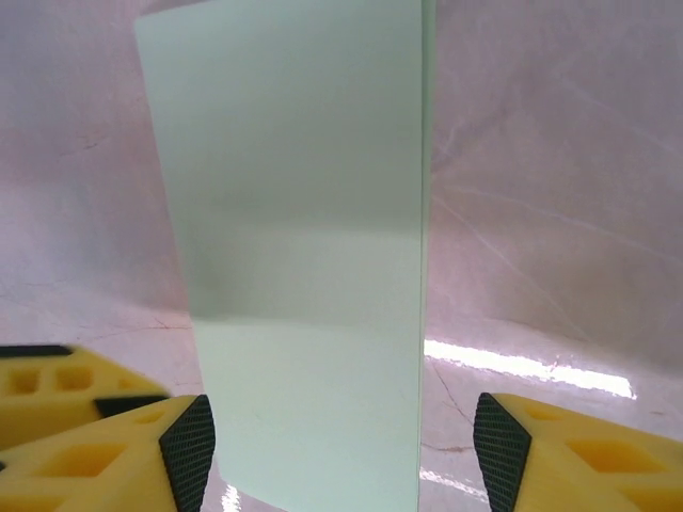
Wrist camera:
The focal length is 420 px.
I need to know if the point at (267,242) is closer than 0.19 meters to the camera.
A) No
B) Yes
B
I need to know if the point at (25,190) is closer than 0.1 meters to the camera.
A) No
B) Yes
A
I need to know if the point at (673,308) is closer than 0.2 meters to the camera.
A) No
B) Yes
B
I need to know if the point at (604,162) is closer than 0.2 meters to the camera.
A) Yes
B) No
A
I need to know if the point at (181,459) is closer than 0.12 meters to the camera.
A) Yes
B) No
A
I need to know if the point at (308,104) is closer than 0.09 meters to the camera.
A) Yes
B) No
B
